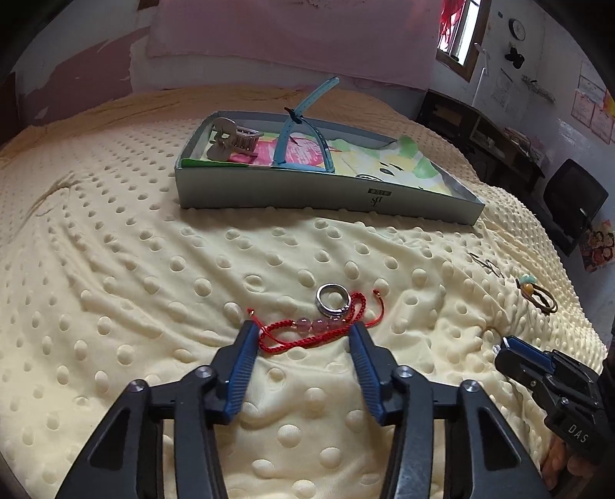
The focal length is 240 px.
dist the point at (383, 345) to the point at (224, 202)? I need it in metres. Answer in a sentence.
It comes to 0.14 meters.
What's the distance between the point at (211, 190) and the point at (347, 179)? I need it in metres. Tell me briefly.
0.10 meters
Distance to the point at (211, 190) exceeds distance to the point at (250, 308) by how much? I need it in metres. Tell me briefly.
Something like 0.04 meters.
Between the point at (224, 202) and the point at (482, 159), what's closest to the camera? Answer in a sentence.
That's the point at (224, 202).
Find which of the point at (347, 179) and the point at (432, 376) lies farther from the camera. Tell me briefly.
The point at (347, 179), by depth.
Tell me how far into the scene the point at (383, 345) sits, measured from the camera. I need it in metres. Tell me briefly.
Around 0.11 meters.
